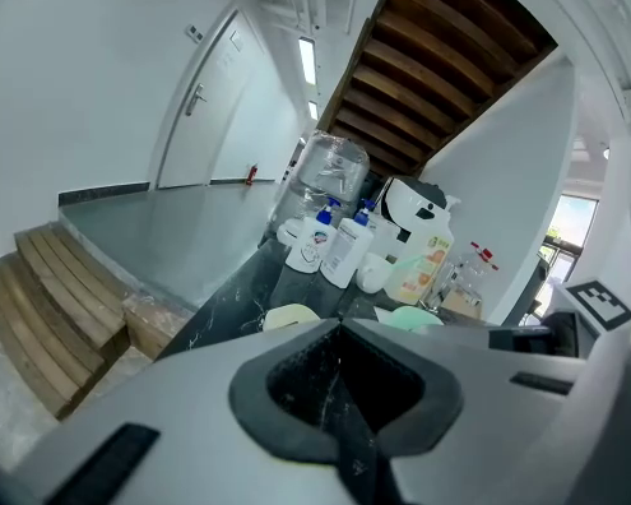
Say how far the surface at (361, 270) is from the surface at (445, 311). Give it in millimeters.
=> 363 mm
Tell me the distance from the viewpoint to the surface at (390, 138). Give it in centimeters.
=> 188.0 cm
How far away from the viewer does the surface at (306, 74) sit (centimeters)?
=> 240.3 cm
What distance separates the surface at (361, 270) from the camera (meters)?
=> 0.420 m
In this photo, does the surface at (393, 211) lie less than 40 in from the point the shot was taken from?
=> no
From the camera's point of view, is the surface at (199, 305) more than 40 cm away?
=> yes
